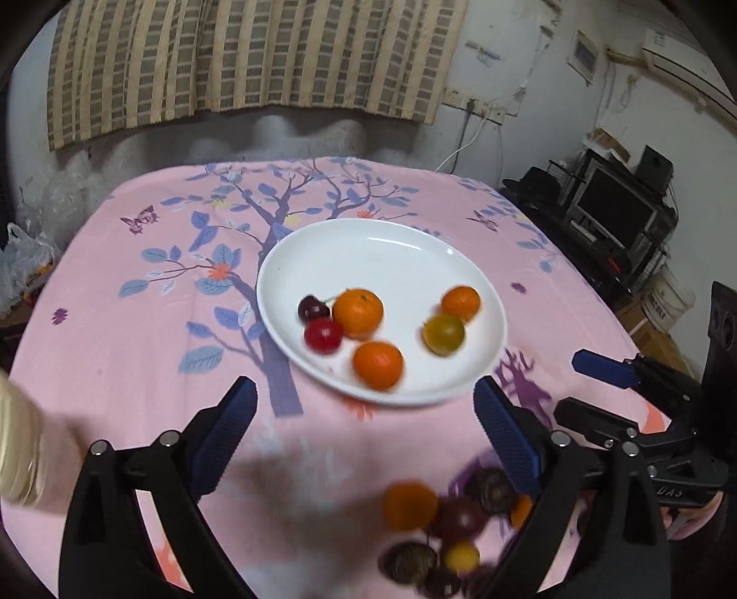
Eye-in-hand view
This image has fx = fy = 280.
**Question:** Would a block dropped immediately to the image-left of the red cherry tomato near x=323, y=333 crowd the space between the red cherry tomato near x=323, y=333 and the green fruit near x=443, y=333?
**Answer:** no

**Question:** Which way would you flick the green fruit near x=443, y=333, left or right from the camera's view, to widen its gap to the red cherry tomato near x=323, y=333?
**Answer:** right

